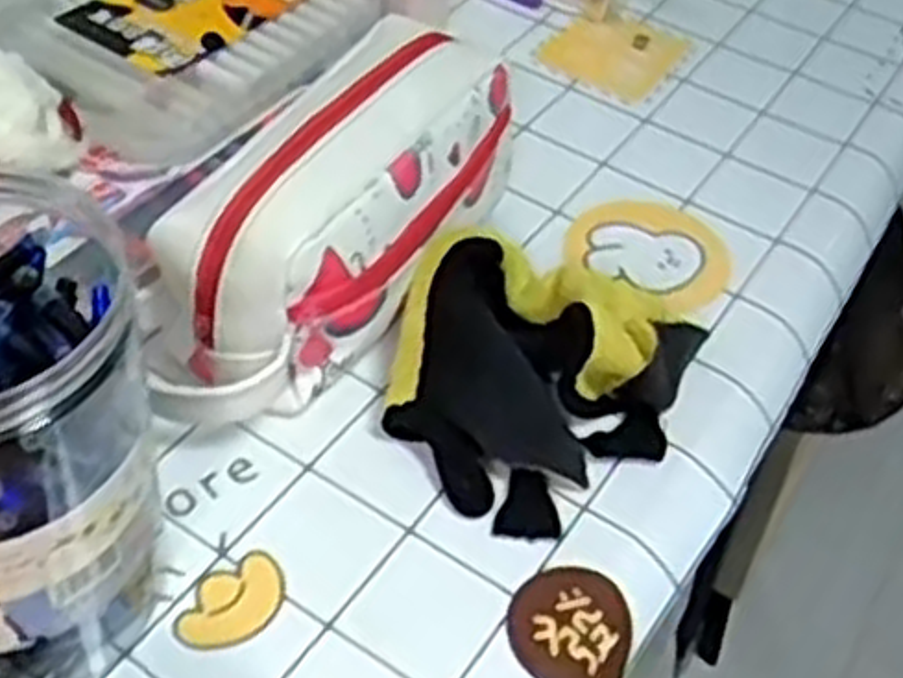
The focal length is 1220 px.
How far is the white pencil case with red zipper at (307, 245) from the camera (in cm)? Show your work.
Endpoints: (151, 403), (508, 73)
True size ≈ 20.7 cm
Apparent size = √((508 − 151)² + (403 − 73)²) = 486 px
Distance = focal length × true size / apparent size = 1220 × 20.7 / 486 = 52.0 cm
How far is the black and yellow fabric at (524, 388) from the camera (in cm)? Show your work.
Endpoints: (396, 351), (667, 448)
True size ≈ 11.8 cm
Apparent size = √((667 − 396)² + (448 − 351)²) = 288 px
Distance = focal length × true size / apparent size = 1220 × 11.8 / 288 = 50.0 cm
